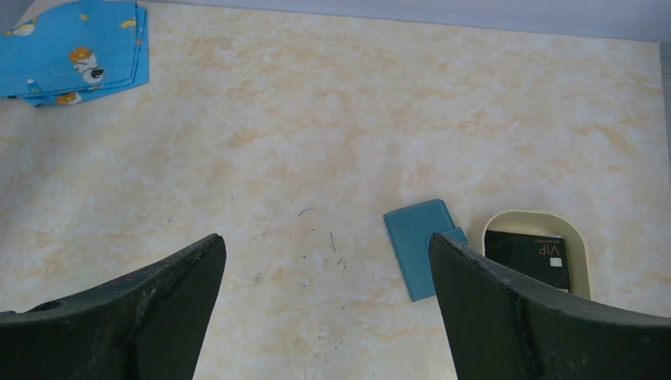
the blue case at (413, 222) approach depth from the jaw tips: 6.1 in
the blue case at (413, 222) lateral offset from the fingertips: right: 3.8 in
